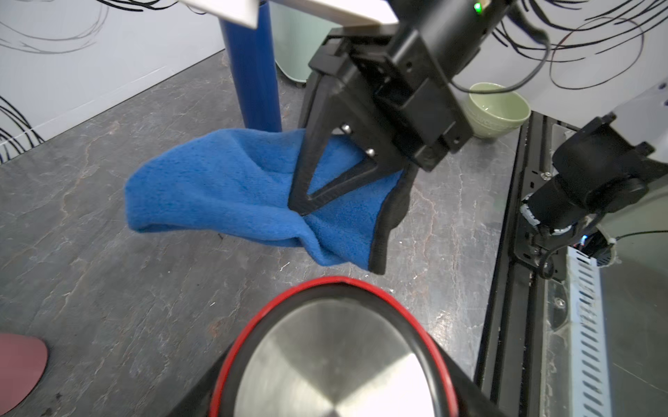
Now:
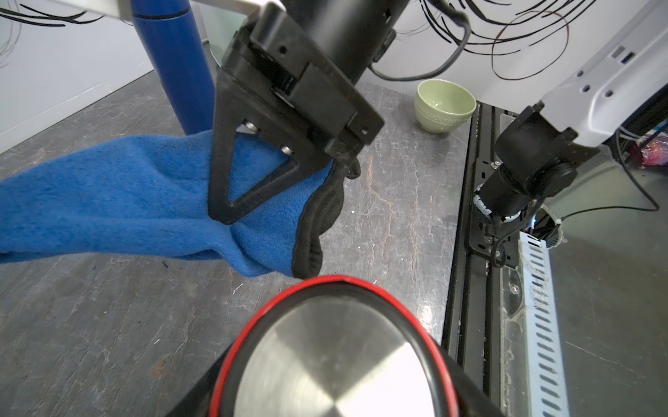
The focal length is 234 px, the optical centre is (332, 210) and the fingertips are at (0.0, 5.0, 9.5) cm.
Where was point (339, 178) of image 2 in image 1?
[410, 181]
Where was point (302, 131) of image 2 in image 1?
[390, 135]
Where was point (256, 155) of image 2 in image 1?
[338, 154]
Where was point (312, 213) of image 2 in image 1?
[390, 212]
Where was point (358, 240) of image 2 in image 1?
[400, 235]
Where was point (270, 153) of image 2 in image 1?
[350, 153]
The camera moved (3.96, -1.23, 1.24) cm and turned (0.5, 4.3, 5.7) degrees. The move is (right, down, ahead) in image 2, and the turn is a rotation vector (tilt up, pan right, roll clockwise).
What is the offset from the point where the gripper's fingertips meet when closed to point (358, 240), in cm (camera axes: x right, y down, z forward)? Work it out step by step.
Same point in image 1: (400, 235)
Lens distortion: small
Without the rotation = (400, 235) rotated by (-0.5, -4.3, -5.7) degrees = (384, 231)
Shift in x = 384 - 358 = 26 px
Pixels from centre = 384 - 332 = 52 px
Depth = (focal length * move right - pixels from centre * move ahead) / shift = (234 * 3.96 - 52 * 1.24) / 26 = (926.64 - 64.48) / 26 = 862.16 / 26 = 33.2 cm
Right of the camera ≈ 3.8 cm
Down from the camera ≈ 4.0 cm
Offset = (right, down, depth) - fingertips = (3.8, 4.0, 33.2) - (0.0, 5.0, 9.5) = (3.8, -1.0, 23.7) cm
Would closing now pinch that exact spot? no
